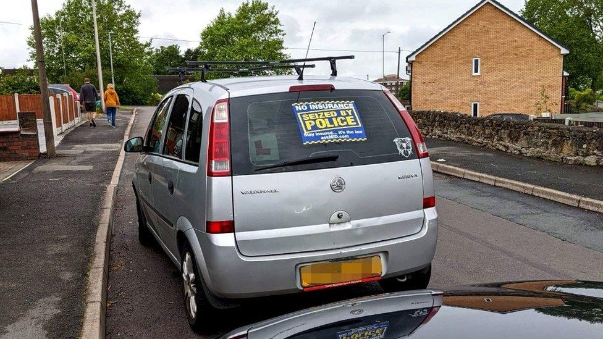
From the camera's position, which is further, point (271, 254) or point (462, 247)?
point (462, 247)

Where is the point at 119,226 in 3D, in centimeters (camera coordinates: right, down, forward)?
(-253, 79, 824)

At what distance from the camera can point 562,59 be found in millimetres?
40344

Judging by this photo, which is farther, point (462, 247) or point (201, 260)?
point (462, 247)

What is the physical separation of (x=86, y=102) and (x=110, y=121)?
1355mm

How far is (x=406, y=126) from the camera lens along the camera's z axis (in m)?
4.39

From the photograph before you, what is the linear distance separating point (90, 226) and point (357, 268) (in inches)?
185

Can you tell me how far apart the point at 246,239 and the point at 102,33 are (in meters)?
68.6

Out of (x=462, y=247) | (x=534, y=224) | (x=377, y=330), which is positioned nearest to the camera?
(x=377, y=330)

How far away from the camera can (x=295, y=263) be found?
153 inches

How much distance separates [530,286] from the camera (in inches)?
110

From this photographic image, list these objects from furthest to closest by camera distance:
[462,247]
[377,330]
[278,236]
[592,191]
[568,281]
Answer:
[592,191] → [462,247] → [278,236] → [568,281] → [377,330]

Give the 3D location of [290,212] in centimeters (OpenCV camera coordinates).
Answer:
(-7, 28, 388)

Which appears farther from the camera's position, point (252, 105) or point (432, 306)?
point (252, 105)

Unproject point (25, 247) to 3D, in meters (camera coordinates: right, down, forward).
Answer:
(-3.06, 0.87, 6.57)

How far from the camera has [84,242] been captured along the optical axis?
6.79 m

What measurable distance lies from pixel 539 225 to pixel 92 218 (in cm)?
602

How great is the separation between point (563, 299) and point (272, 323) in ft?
3.96

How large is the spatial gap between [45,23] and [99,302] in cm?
7541

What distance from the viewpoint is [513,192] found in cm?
1038

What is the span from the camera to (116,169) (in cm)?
1266

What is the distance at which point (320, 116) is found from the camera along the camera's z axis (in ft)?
13.5

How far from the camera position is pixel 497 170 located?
1244 cm
